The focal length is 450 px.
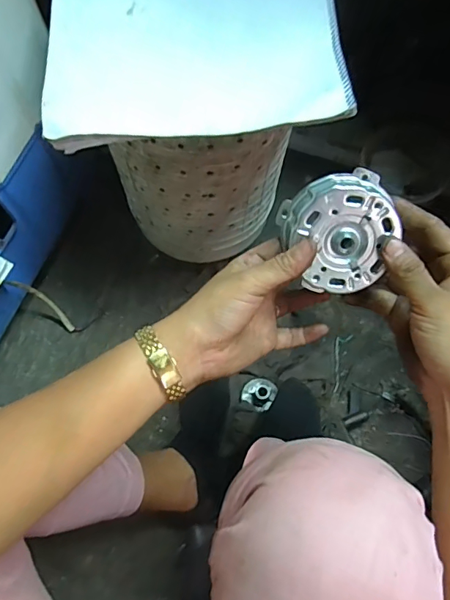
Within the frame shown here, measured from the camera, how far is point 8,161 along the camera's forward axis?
24.24 inches

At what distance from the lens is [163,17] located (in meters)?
0.51

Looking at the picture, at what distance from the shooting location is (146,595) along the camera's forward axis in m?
0.64

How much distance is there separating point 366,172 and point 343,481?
0.21m

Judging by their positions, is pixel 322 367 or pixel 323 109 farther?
pixel 322 367

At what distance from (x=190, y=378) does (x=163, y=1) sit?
1.438ft

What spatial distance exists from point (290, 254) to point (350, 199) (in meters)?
0.06

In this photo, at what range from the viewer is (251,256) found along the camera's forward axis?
348 millimetres

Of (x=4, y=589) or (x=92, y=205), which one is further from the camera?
(x=92, y=205)

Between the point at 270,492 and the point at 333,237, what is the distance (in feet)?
0.58

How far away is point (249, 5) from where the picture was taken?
51.3cm

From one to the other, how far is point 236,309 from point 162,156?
289 millimetres

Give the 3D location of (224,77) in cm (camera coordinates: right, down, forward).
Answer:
(-0.1, -23.9, 49.2)

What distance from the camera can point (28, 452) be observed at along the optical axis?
10.31 inches

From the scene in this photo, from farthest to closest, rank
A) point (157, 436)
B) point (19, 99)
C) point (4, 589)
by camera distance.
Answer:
point (157, 436), point (19, 99), point (4, 589)

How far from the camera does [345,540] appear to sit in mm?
210

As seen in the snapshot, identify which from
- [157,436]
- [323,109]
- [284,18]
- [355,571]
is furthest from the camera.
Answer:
[157,436]

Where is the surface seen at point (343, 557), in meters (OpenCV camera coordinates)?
(0.055, 0.119, 0.207)

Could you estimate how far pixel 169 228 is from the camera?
68.0cm

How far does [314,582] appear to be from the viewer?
0.677 ft

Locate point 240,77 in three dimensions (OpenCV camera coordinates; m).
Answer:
(0.017, -0.238, 0.489)

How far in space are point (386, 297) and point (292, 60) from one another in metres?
0.28

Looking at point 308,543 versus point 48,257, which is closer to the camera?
point 308,543
